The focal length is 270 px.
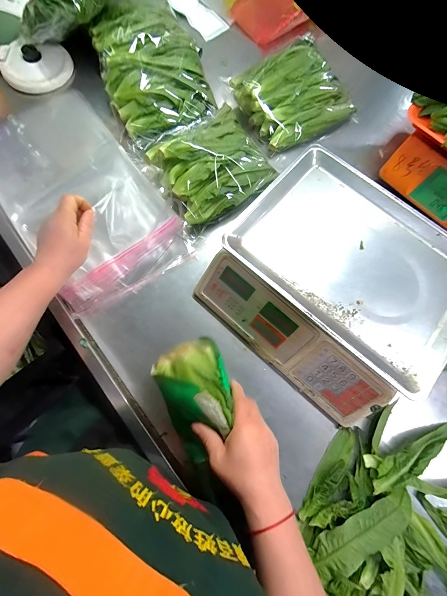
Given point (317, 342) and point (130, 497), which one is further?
point (317, 342)

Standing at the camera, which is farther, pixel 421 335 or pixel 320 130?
pixel 320 130

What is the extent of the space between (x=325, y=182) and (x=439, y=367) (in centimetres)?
31.2

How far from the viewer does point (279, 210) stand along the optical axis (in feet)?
1.33

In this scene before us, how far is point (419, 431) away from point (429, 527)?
128 mm

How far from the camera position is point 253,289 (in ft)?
1.35

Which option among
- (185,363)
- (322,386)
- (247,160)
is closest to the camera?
(185,363)

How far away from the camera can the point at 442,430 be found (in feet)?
1.41

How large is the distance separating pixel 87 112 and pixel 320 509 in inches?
32.77

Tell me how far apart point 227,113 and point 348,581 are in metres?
0.77

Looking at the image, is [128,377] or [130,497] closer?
[130,497]

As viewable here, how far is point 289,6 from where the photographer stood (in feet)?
2.08

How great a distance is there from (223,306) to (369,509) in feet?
1.18

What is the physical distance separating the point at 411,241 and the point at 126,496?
1.585 feet

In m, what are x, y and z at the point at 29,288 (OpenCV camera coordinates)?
(-0.250, -0.012, 0.343)

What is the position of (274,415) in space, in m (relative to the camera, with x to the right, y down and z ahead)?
(0.083, 0.190, 0.432)

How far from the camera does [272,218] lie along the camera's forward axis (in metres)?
0.40

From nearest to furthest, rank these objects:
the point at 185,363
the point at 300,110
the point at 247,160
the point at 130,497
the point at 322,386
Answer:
the point at 130,497, the point at 185,363, the point at 322,386, the point at 247,160, the point at 300,110

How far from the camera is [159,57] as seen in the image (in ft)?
1.71

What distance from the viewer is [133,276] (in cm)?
47.7

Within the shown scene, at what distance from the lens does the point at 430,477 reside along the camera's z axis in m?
0.43

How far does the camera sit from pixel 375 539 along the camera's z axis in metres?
0.36

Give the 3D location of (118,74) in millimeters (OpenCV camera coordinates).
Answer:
(-202, -429, 511)
